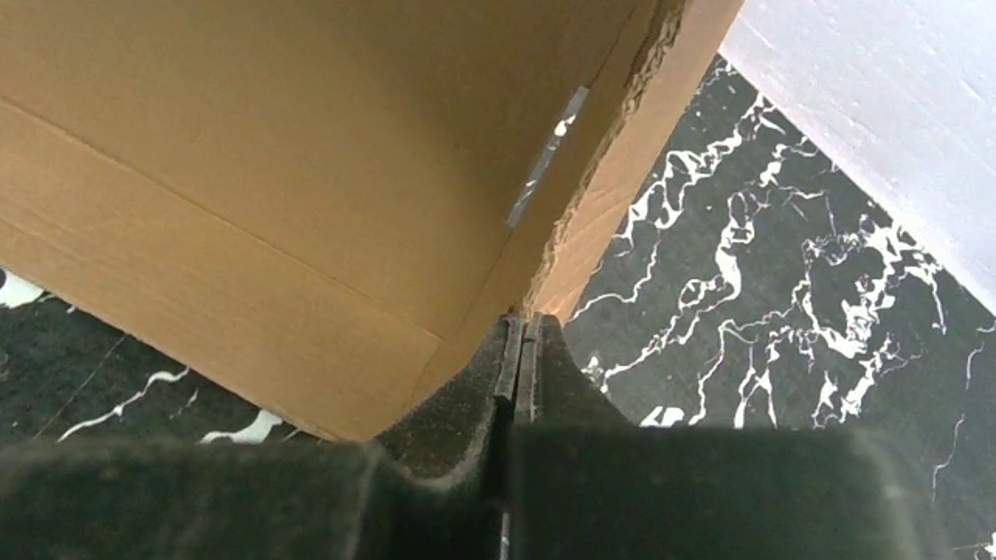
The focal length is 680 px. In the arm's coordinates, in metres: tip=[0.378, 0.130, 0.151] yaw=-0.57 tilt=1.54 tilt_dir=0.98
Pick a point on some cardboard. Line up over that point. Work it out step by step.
Cardboard: at (245, 67)
Spot straight below the gripper: (388, 507)
Gap right in the image ≈ -0.083 m
Gap up in the image ≈ 0.105 m
Image right, in the arm's axes = (cos(yaw), sin(yaw)) = (cos(-0.57), sin(-0.57)) = (0.842, -0.540)
Image up, in the arm's axes = (-sin(yaw), cos(yaw)) = (0.540, 0.842)
Move = gap right · image right + gap up · image up = -0.083 · (0.842, -0.540) + 0.105 · (0.540, 0.842) = (-0.013, 0.133) m
Goal = tip + move = (0.378, 0.130) + (-0.013, 0.133) = (0.365, 0.263) m
Distance to move = √((-0.013)² + 0.133²) = 0.134 m
Lined up before moving (within 0.02 m)? 0.134 ≥ 0.02, so no
